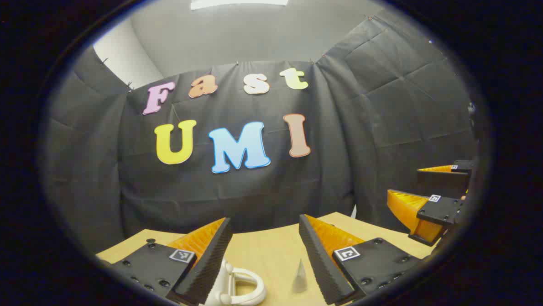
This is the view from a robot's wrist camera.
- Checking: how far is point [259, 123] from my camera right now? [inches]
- Close to 25.0in.
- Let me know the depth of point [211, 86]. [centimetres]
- Maybe 62.7cm.
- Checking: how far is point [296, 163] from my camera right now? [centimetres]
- Estimated at 65.2cm.
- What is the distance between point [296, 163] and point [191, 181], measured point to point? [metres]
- About 0.479m, straight-line.
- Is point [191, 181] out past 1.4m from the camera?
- No
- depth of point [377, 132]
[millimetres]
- It's about 538mm away.
